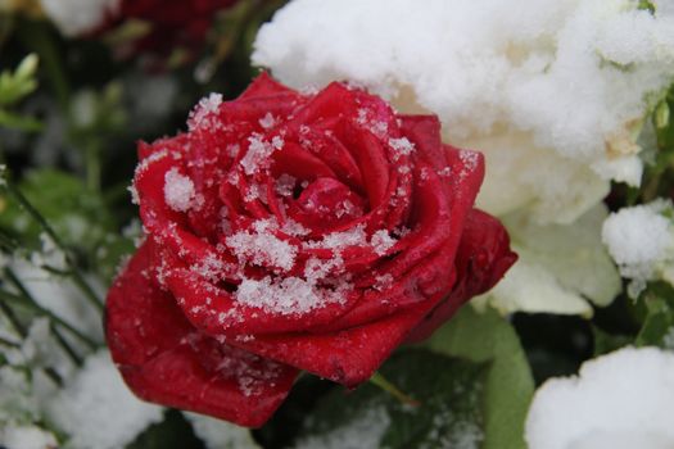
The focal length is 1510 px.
Prompt: Depth of the surface at 424,182 from the viewer?
Response: It's roughly 12.6 in from the lens.

Prompt: Estimate the distance between the camera and the red rose at 295,248.
Response: Roughly 12.3 in.

Prompt: Looking at this photo, what's the depth of the surface at 243,311?
Response: Estimated at 12.1 in.

Prompt: What is the distance between the camera and the rose petal at 185,355?
Response: About 13.3 in from the camera.

